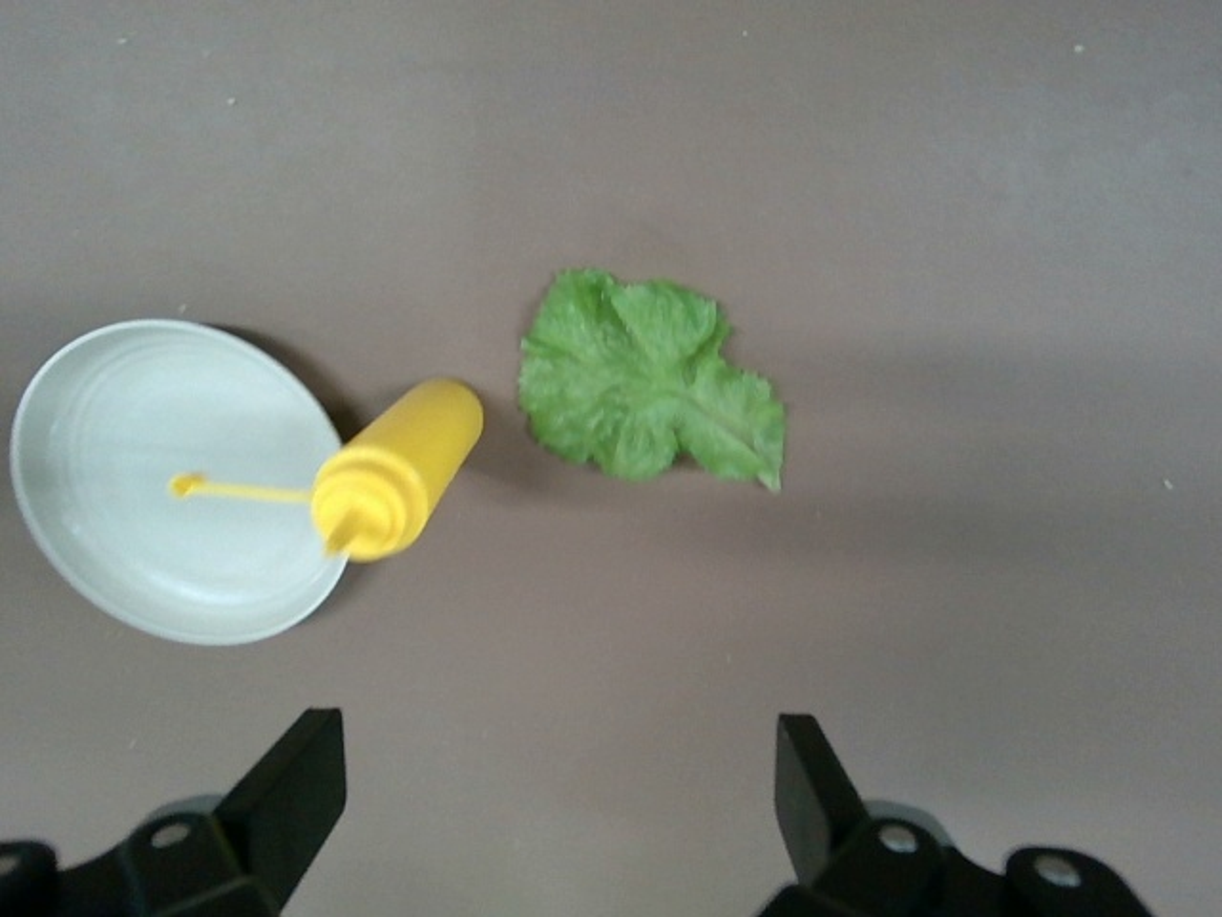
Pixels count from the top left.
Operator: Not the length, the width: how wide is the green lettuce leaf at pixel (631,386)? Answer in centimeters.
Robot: 13.9 cm.
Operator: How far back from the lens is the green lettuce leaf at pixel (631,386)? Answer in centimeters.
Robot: 40.9 cm.
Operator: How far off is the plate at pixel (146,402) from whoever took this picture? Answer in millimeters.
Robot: 425 mm.
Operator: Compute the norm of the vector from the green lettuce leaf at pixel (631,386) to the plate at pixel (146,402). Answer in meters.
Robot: 0.281 m.
